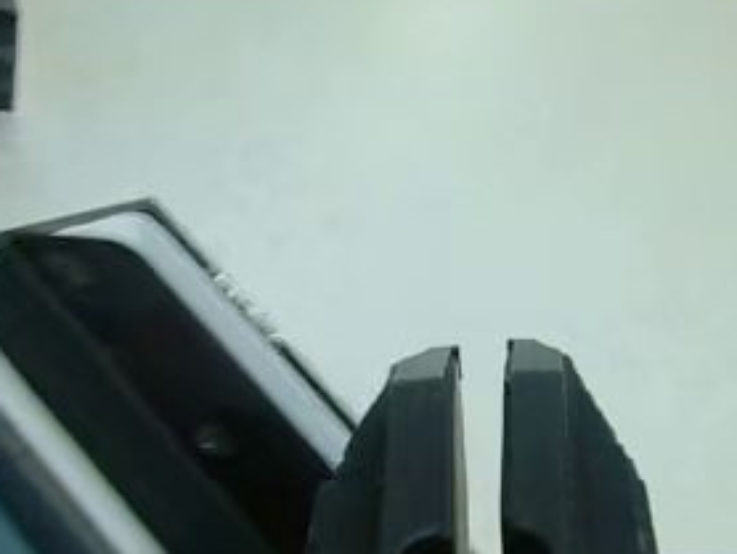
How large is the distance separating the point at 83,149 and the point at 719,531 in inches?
7.04

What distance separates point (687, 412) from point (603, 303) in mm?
42

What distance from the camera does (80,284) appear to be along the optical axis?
13.2 centimetres

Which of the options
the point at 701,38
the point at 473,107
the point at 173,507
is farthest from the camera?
the point at 701,38

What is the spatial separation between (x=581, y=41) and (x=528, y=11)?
28 millimetres

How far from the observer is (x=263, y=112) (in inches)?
9.21

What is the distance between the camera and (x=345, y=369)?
0.177 m

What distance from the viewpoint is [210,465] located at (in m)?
0.117

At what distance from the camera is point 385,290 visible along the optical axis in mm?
200

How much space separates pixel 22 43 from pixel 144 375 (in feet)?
0.413

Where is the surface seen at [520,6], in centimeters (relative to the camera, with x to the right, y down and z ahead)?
(6.8, -11.8, 36.2)

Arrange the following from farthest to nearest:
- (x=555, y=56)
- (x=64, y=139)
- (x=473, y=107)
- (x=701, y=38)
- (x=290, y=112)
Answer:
(x=701, y=38) → (x=555, y=56) → (x=473, y=107) → (x=290, y=112) → (x=64, y=139)

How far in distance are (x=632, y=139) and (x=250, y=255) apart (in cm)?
19.0

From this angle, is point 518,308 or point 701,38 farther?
point 701,38

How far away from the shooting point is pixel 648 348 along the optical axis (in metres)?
0.225

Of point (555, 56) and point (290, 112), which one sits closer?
point (290, 112)

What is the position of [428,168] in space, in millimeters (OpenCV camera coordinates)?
(18, -33, 246)

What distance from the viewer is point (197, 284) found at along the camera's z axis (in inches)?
5.76

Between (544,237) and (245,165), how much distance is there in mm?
92

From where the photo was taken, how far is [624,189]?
287 millimetres

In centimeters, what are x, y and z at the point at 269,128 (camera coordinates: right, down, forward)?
(-2.6, -4.0, 22.9)

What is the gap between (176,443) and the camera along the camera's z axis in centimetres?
11.7
